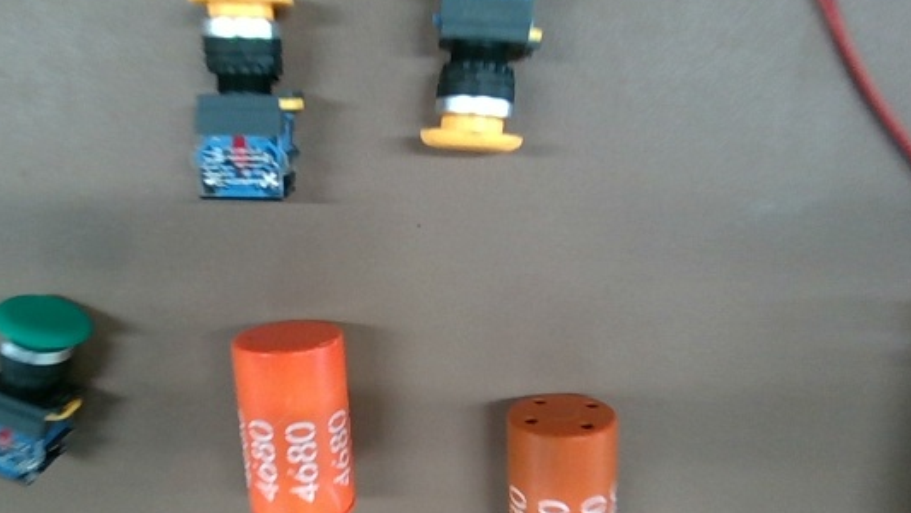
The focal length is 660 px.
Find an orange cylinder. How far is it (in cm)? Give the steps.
Location: (289, 363)
Edge pixels: (241, 432), (350, 423)
Size in pixels = sqrt((350 - 241)^2 + (432 - 423)^2) = 109 px
True size: about 4.4 cm
Depth = focal length * true size / size in pixels = 660 * 4.4 / 109 = 26.6 cm
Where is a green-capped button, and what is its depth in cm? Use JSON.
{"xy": [35, 320], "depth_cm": 27.5}
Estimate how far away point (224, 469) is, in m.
0.316
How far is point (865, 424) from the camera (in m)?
0.291
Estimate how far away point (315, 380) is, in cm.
25.8
